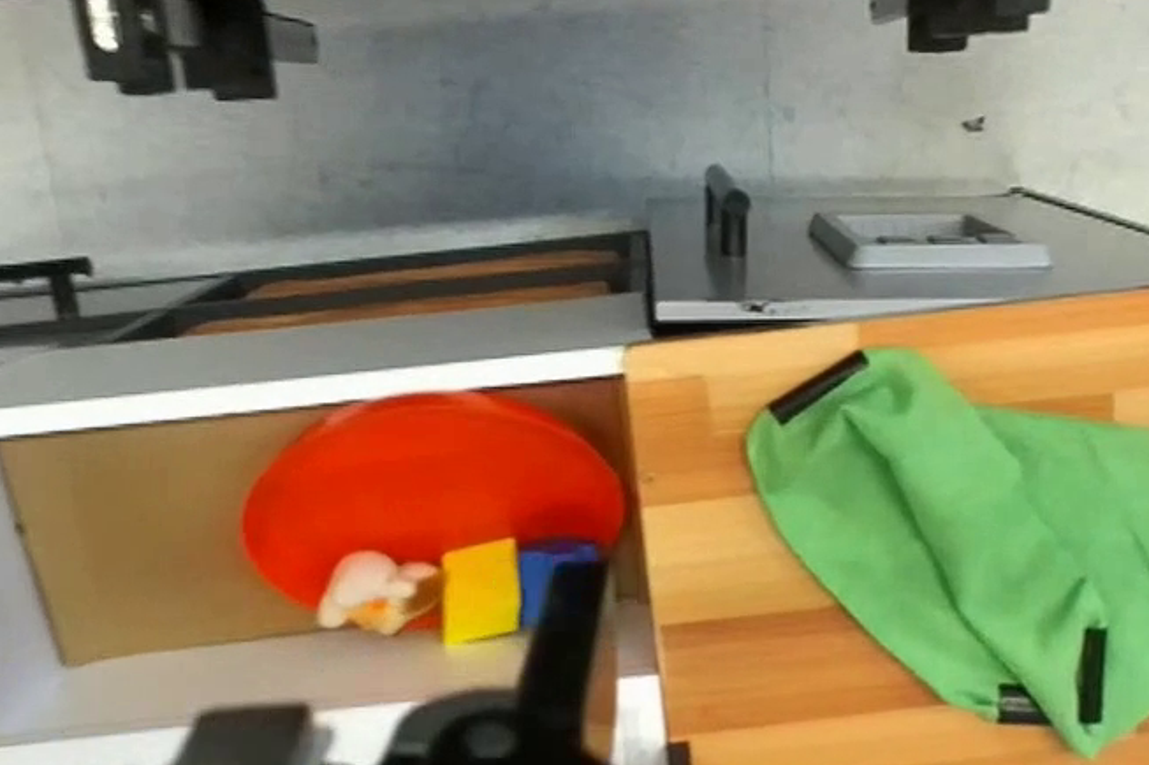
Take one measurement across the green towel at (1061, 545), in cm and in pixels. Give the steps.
Physical span ≈ 15.3 cm
Opposite edges: (1015, 722), (1094, 421)
Span in the image = √((1094 − 1015)² + (722 − 421)²) = 311 px
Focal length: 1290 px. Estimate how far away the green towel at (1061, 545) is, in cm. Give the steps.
Distance = focal length × physical span / span in the image = 1290 × 15.3 / 311 = 63.5 cm
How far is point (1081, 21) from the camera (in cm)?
114.4
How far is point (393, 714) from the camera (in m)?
0.625
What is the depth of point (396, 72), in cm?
113.9
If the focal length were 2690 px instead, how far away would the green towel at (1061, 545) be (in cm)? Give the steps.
Distance = focal length × physical span / span in the image = 2690 × 15.3 / 311 = 132.3 cm
